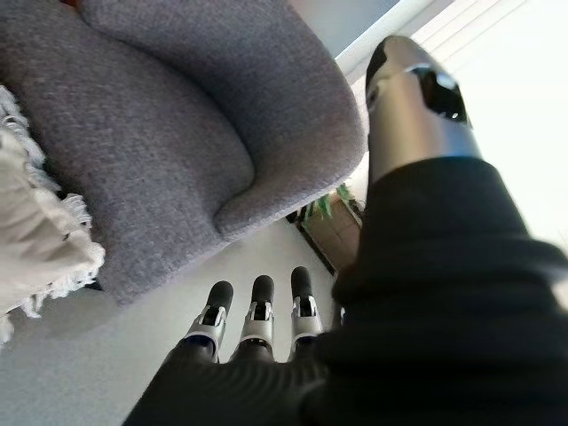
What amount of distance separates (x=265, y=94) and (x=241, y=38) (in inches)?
6.62

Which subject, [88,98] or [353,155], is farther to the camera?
[353,155]

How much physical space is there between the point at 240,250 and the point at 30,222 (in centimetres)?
96.3

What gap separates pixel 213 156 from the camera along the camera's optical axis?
69.7 centimetres

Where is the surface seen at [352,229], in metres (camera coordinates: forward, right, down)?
(1.827, 0.504, 0.088)

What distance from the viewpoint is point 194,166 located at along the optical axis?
0.608m

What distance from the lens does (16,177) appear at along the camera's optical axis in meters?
0.361

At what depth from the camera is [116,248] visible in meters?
0.433

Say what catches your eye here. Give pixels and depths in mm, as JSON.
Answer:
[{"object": "cushion", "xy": [35, 239], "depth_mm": 349}]

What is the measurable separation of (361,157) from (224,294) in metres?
0.615

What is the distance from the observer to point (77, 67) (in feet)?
1.567

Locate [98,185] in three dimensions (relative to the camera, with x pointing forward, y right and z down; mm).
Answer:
(429, -283, -50)

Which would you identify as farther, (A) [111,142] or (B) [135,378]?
(B) [135,378]

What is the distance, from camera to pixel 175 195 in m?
0.522

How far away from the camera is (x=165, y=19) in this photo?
26.96 inches

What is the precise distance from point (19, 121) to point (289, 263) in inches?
53.23

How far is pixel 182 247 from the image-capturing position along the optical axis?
486 millimetres

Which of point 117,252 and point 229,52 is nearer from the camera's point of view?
point 117,252
